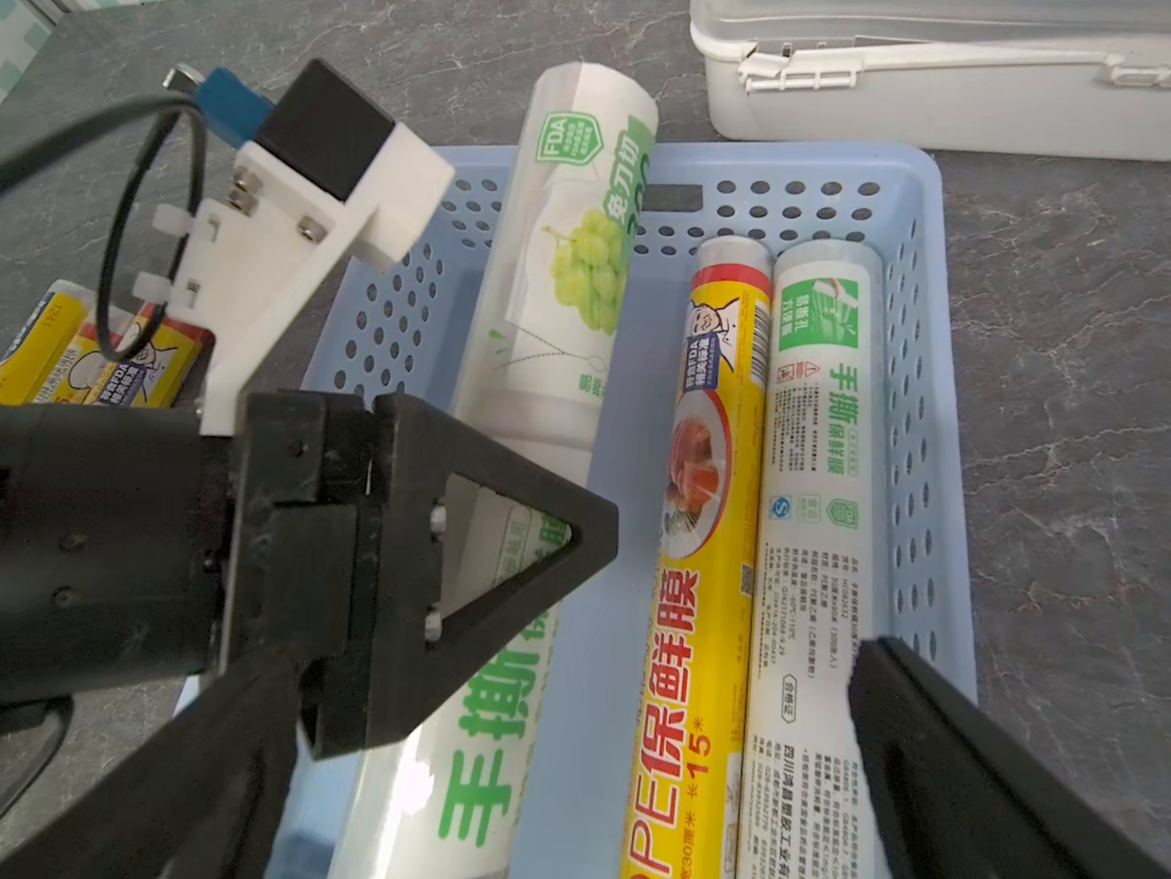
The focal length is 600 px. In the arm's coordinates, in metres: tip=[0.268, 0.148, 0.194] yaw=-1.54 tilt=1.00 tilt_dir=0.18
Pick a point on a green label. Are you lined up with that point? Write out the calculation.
Green label: pixel (821, 304)
Where the gripper would land, going straight down: (661, 705)
Gap right in the image ≈ 0.082 m
Gap up in the image ≈ 0.145 m
Image right, in the arm's axes = (cos(yaw), sin(yaw)) = (cos(-1.54), sin(-1.54)) = (0.031, -1.000)
Image up, in the arm's axes = (-sin(yaw), cos(yaw)) = (1.000, 0.031)
Move = gap right × image right + gap up × image up = 0.082 × (0.031, -1.000) + 0.145 × (1.000, 0.031) = (0.148, -0.078) m
New position = tip + move = (0.268, 0.148) + (0.148, -0.078) = (0.416, 0.070) m
Length of the move = √(0.148² + (-0.078)²) = 0.167 m
Lined up (within 0.02 m)? 0.167 ≥ 0.02, so no
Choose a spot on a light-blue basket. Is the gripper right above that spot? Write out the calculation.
Light-blue basket: pixel (785, 194)
Where the gripper would land, going straight down: (661, 705)
Gap right in the image ≈ 0.074 m
Gap up in the image ≈ 0.191 m
Image right, in the arm's axes = (cos(yaw), sin(yaw)) = (cos(-1.54), sin(-1.54)) = (0.031, -1.000)
Image up, in the arm's axes = (-sin(yaw), cos(yaw)) = (1.000, 0.031)
Move = gap right × image right + gap up × image up = 0.074 × (0.031, -1.000) + 0.191 × (1.000, 0.031) = (0.193, -0.068) m
New position = tip + move = (0.268, 0.148) + (0.193, -0.068) = (0.461, 0.080) m
Length of the move = √(0.193² + (-0.068)²) = 0.205 m
Lined up (within 0.02 m)? 0.205 ≥ 0.02, so no
